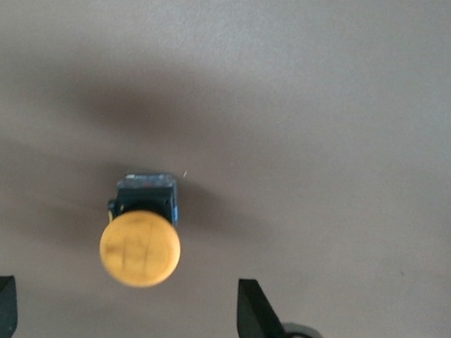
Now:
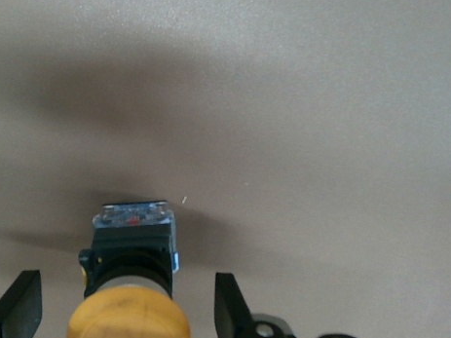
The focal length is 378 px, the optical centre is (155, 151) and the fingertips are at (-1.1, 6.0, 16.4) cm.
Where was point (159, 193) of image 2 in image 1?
[166, 168]
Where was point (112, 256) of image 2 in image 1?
[131, 203]
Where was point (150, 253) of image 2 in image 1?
[157, 203]
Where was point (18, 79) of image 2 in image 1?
[67, 83]
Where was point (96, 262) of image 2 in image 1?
[120, 208]
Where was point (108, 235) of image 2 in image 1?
[128, 192]
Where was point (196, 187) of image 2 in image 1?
[195, 166]
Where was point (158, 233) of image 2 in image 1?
[163, 192]
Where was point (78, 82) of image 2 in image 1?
[111, 85]
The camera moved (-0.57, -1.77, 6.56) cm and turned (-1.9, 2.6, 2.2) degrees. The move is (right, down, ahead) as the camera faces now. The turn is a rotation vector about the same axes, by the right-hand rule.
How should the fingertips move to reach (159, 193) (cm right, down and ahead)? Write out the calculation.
Same point in image 1: (166, 168)
Lens distortion: small
Without the rotation = (166, 168) rotated by (1.9, -2.6, -2.2) degrees = (149, 155)
Shift in y = 155 - 193 = -38 px
Pixels from centre = 155 - 151 = 4 px
Depth = (focal length · move down - pixels from centre · move ahead) / shift = (378 · (-1.77) - 4 · 6.56) / (-38) = (-669.06 - 26.24) / (-38) = -695.3 / (-38) = 18.3 cm
Right of the camera = (x - centre x) · depth / focal length = (159 - 155) · 18.3 / 378 = 0.2 cm
Down from the camera = (y - centre y) · depth / focal length = (193 - 151) · 18.3 / 378 = 2.0 cm
From the fingertips = (right, down, depth) - fingertips = (0.2, 2.0, 18.3) - (-1.1, 6.0, 16.4) = (1.3, -4.0, 1.9) cm
Between the fingers? no
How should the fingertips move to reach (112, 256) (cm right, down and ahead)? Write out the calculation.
Same point in image 1: (131, 203)
Lens distortion: small
Without the rotation = (131, 203) rotated by (1.9, -2.6, -2.2) degrees = (116, 192)
Shift in y = 192 - 256 = -64 px
Pixels from centre = 192 - 151 = 41 px
Depth = (focal length · move down - pixels from centre · move ahead) / shift = (378 · (-1.77) - 41 · 6.56) / (-64) = (-669.06 - 268.96) / (-64) = -938.02 / (-64) = 14.7 cm
Right of the camera = (x - centre x) · depth / focal length = (112 - 155) · 14.7 / 378 = -1.7 cm
Down from the camera = (y - centre y) · depth / focal length = (256 - 151) · 14.7 / 378 = 4.1 cm
From the fingertips = (right, down, depth) - fingertips = (-1.7, 4.1, 14.7) - (-1.1, 6.0, 16.4) = (-0.6, -1.9, -1.7) cm
Between the fingers? no
